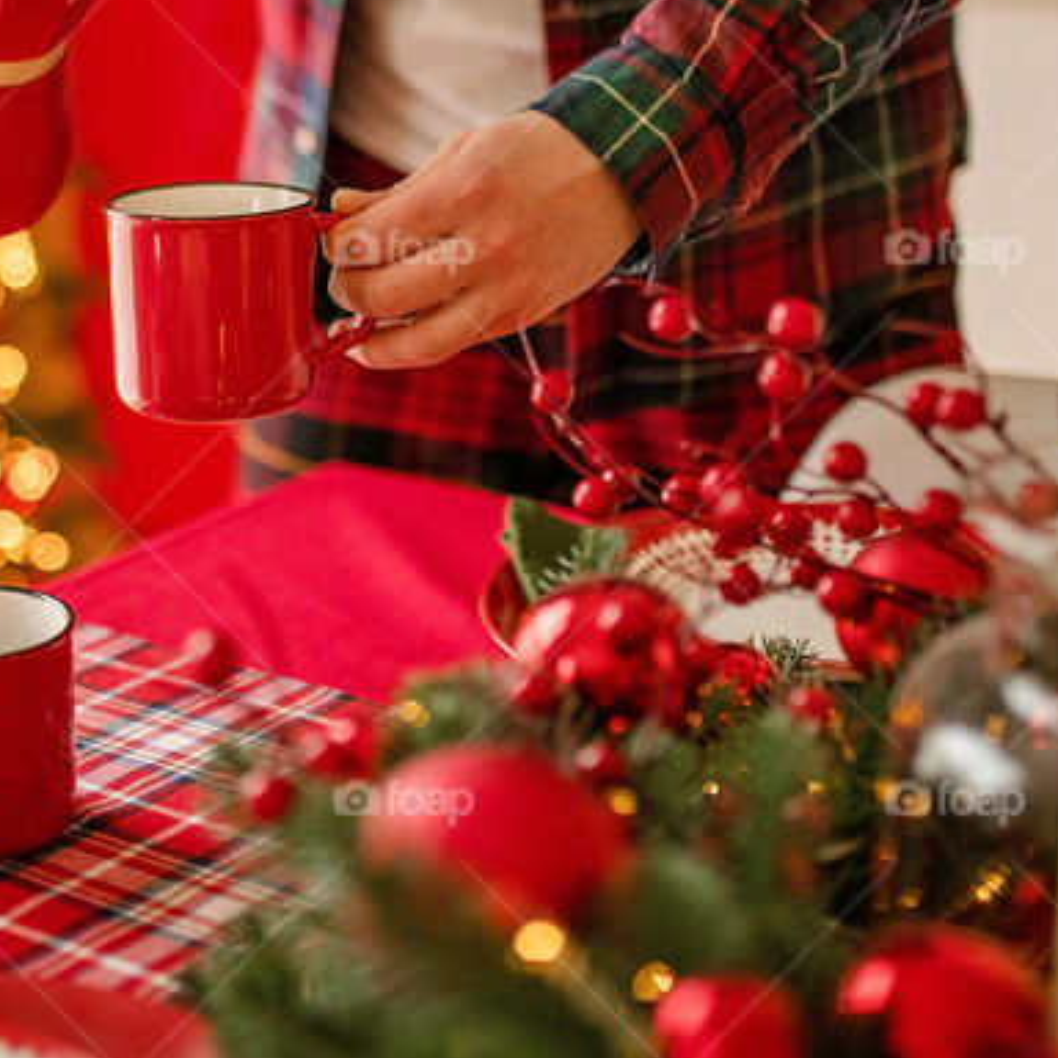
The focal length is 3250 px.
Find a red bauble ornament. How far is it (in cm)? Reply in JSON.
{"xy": [497, 830], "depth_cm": 88.6}
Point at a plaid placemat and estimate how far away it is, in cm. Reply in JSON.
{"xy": [15, 905], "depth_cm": 118.9}
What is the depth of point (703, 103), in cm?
143.8
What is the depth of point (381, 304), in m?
1.35
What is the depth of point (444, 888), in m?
0.88
